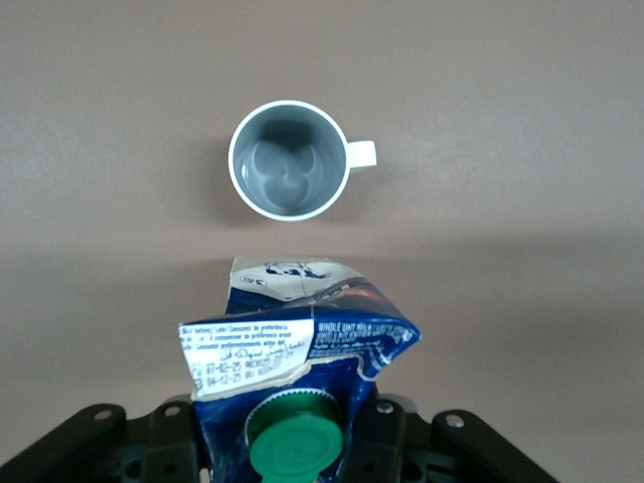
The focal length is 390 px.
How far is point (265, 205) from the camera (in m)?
0.316
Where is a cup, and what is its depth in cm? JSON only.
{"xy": [292, 158], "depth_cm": 35.2}
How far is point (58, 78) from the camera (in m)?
0.322
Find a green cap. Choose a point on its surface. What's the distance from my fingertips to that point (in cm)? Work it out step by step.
Where the fingertips would meet: pixel (300, 393), depth ≈ 16.4 cm
Green cap: pixel (294, 433), depth ≈ 11.2 cm
Ahead = object depth − fingertip depth = 11.2 − 16.4 = -5.2 cm
Right of the fingertips ≈ 0.1 cm
Down from the fingertips ≈ -0.8 cm
Total distance = √(ahead² + right² + down²) = √((-5.2)² + 0.1² + (-0.8)²) = 5.3 cm
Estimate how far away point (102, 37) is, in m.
0.322
